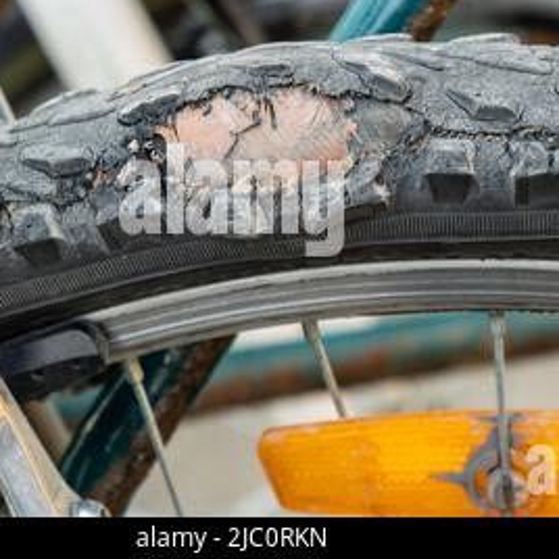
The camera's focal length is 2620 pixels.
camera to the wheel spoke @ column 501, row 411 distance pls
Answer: about 55.7 centimeters
